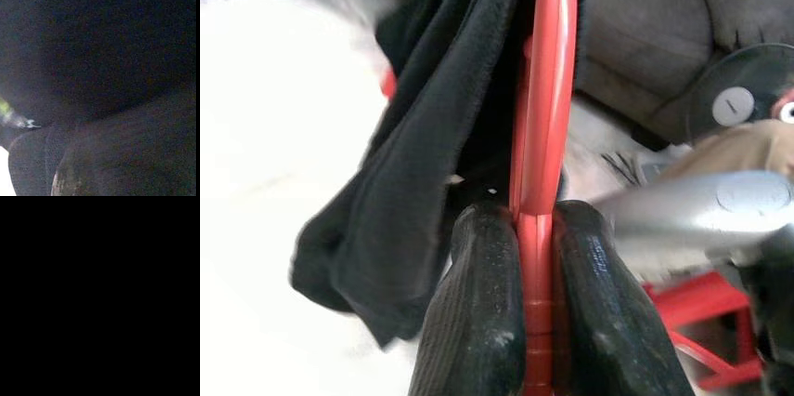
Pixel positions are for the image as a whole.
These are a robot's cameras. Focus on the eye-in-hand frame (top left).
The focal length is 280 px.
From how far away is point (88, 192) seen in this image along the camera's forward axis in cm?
6.1

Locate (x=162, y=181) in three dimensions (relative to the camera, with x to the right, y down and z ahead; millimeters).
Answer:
(14, 18, 61)

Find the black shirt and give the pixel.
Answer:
(117,47)

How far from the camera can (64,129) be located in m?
0.10

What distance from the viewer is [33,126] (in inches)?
5.03

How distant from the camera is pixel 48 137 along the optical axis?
0.11 m

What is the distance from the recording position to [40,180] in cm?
11.4

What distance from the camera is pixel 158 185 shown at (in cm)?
6.0

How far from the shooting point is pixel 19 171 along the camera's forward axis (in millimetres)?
117

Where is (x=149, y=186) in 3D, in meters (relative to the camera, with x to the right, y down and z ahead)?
(0.011, 0.019, 0.060)

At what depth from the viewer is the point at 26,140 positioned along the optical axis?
0.371ft
